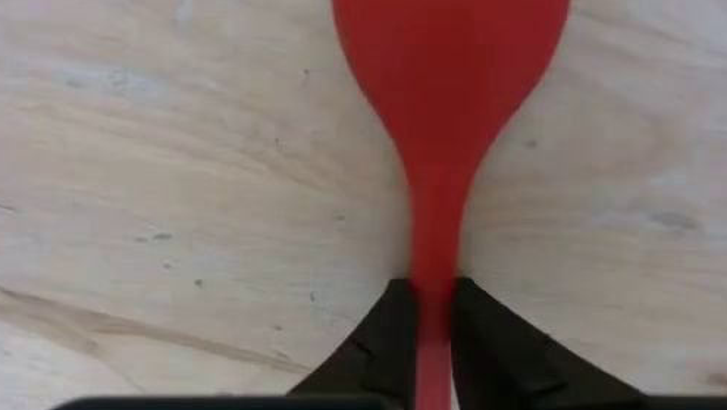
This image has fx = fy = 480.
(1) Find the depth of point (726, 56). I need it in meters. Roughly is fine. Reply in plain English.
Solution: From the lens, point (726, 56) is about 0.09 m away.
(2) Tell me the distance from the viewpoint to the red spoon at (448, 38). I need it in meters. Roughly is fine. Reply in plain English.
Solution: The camera is separated from the red spoon at (448, 38) by 0.09 m.
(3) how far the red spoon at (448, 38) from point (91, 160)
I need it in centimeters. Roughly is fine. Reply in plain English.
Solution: The 3D distance between the red spoon at (448, 38) and point (91, 160) comes to 8 cm.
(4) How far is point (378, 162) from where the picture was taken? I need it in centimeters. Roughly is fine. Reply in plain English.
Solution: The distance between the lens and point (378, 162) is 10 cm.
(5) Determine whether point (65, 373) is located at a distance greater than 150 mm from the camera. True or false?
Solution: false
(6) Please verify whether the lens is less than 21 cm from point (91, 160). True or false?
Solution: true
